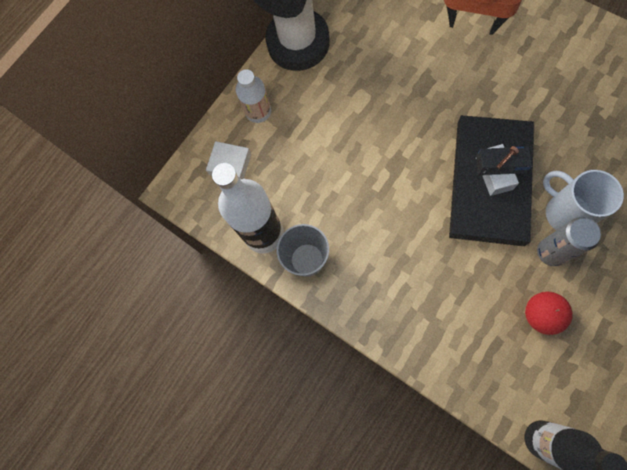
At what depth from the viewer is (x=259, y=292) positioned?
1.577 metres

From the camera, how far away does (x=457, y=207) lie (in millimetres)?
889

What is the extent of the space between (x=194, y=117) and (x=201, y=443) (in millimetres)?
952

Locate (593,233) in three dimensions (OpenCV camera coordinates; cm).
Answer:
(42.8, -0.3, 75.7)

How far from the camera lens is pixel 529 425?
81.4 cm

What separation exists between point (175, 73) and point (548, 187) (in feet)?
2.434

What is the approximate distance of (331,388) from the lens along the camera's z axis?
1.485 metres

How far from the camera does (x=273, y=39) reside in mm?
1008

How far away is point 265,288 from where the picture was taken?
157.9cm

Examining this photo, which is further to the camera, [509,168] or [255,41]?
[255,41]

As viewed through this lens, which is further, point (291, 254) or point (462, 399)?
point (291, 254)

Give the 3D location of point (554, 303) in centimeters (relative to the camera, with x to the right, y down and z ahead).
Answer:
(39.0, 11.1, 80.2)

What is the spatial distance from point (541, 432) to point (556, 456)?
0.071 meters

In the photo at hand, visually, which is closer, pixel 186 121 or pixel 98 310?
pixel 186 121

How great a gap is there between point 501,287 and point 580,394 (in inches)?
8.31

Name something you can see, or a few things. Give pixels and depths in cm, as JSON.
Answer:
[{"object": "bottle", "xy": [252, 96], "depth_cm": 91.4}, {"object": "box", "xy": [230, 157], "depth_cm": 95.4}, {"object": "can", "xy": [570, 241], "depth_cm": 76.0}, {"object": "mug", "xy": [588, 194], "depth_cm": 88.0}]

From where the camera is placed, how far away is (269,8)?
870mm

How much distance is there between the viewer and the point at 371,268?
906mm
